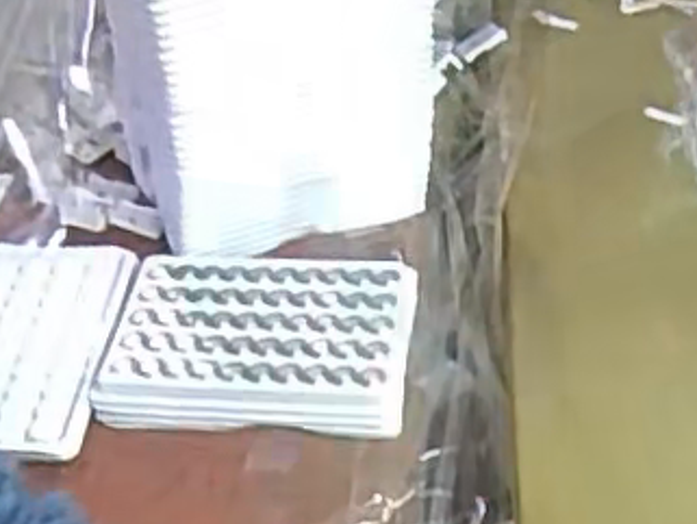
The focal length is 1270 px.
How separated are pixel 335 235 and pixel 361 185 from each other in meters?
0.028

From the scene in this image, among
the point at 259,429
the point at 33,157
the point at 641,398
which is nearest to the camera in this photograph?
the point at 641,398

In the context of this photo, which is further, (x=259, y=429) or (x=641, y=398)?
(x=259, y=429)

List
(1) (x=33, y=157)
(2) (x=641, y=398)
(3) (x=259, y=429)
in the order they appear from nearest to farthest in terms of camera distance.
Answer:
1. (2) (x=641, y=398)
2. (3) (x=259, y=429)
3. (1) (x=33, y=157)

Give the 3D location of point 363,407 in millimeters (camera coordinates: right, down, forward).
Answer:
(6, 59, 513)

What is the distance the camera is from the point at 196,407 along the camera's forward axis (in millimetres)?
526

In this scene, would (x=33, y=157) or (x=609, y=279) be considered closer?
(x=609, y=279)

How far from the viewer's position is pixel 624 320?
508 mm

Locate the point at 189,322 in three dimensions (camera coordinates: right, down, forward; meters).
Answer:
(-0.069, 0.026, 0.556)

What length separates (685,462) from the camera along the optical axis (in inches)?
17.71

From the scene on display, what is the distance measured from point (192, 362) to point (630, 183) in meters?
0.206

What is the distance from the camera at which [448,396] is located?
0.521 meters

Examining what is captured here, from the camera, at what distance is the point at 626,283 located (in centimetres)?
51.6

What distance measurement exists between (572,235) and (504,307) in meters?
0.045

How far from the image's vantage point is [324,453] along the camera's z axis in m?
0.521

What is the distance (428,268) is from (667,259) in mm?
132

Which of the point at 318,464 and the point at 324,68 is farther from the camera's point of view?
the point at 324,68

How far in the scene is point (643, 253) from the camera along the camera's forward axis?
0.520 metres

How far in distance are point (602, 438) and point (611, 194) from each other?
133 mm

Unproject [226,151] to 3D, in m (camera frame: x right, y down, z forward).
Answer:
(-0.054, -0.049, 0.571)

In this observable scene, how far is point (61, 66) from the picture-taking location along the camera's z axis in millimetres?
714

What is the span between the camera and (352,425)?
51.8 cm

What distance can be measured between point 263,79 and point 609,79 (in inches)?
7.62
